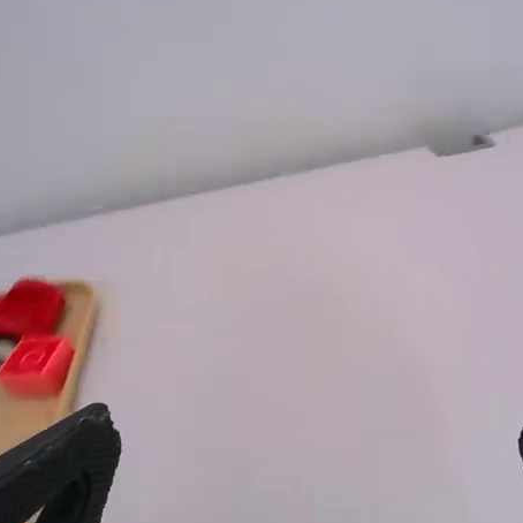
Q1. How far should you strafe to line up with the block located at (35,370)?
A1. Left by 17.3cm.

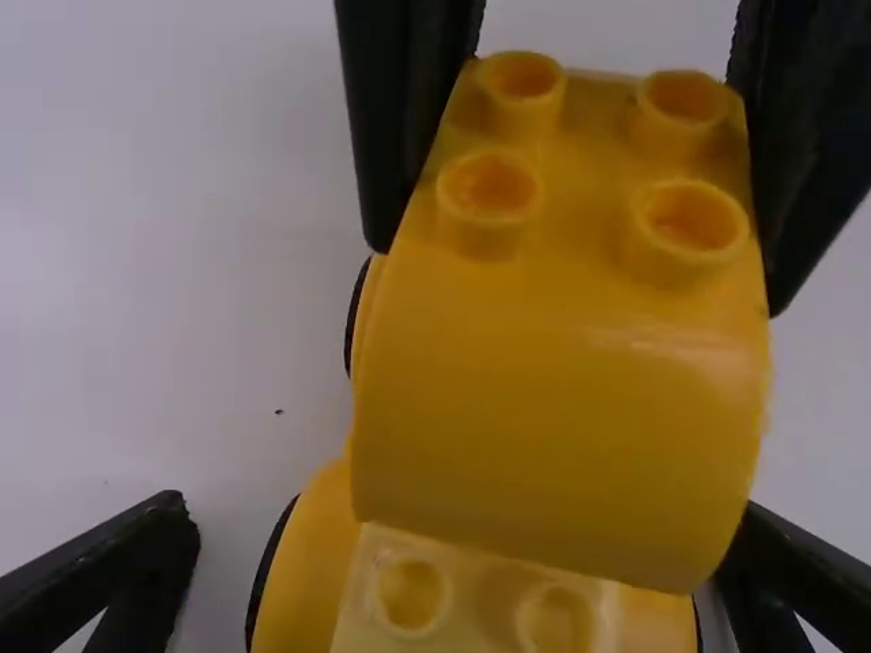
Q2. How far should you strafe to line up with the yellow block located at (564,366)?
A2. Right by 0.9cm.

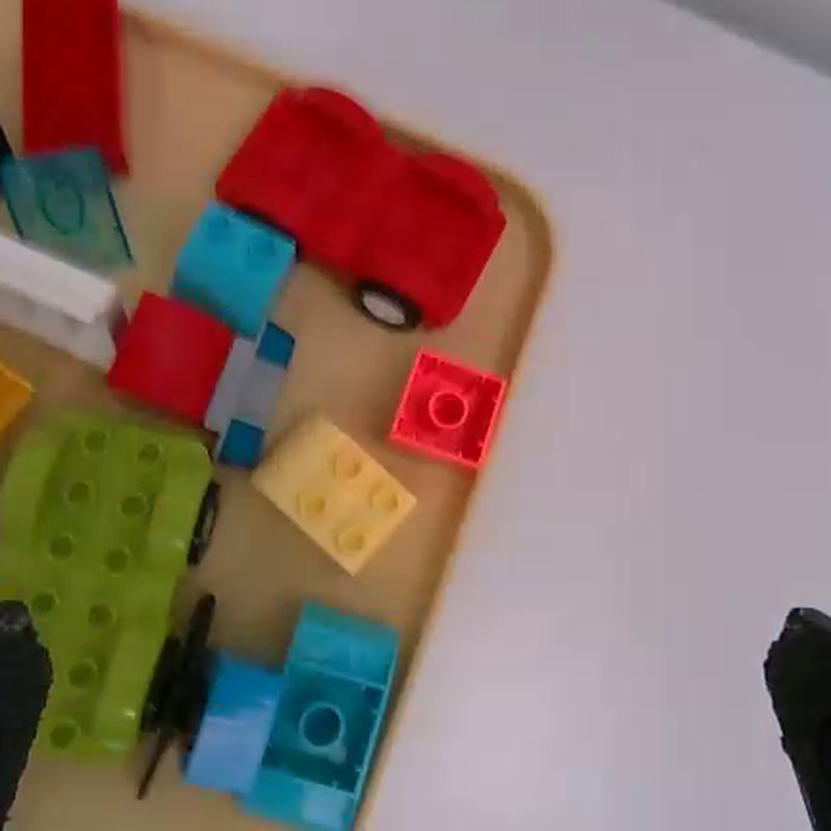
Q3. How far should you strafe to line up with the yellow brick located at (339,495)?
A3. Left by 2.0cm.

